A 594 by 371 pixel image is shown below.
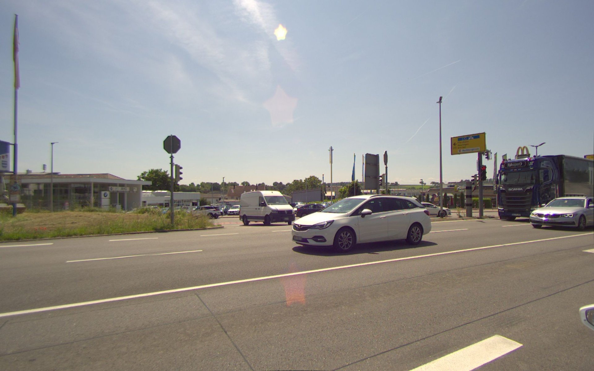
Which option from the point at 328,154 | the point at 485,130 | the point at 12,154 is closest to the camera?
the point at 12,154

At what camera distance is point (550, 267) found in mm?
5942

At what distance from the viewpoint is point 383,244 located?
28.6 ft

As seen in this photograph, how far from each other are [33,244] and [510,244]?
45.0 ft

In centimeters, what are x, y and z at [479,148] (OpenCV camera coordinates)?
(1375, -285, 2326)

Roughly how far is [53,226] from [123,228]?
3.31m

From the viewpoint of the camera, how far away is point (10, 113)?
17.4m

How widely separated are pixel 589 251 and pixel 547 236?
297 centimetres

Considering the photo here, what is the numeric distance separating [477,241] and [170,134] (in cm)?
1450

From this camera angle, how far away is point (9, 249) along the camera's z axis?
26.4 feet

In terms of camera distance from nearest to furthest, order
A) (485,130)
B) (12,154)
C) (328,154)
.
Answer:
1. (12,154)
2. (485,130)
3. (328,154)

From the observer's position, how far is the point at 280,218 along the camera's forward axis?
21.0 m

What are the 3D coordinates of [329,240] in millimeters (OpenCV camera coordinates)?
(810, 1348, 8076)

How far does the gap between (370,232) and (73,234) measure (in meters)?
10.6

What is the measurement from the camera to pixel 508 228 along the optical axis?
13.1m

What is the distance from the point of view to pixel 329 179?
5907 cm

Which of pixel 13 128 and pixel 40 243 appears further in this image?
pixel 13 128

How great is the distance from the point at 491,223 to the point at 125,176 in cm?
6327

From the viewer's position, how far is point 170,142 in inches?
626

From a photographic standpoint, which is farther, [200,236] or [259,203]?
[259,203]

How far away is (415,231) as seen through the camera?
9.22 metres

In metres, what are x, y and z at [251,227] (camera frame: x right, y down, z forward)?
(-2.23, 1.80, 14.21)
